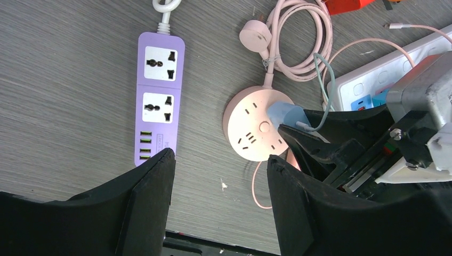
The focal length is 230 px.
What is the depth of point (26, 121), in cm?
26.4
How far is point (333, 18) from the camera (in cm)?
31.2
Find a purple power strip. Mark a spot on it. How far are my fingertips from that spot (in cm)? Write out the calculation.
Where the fingertips would meet: at (221, 157), depth: about 14.9 cm
Purple power strip: at (160, 47), depth: about 24.6 cm
Ahead = object depth - fingertip depth = 24.6 - 14.9 = 9.7 cm
Right of the fingertips: about -6.7 cm
Down from the fingertips: about -10.5 cm
Total distance = sqrt(ahead^2 + right^2 + down^2) = sqrt(9.7^2 + (-6.7)^2 + (-10.5)^2) = 15.8 cm
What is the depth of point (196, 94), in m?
0.301
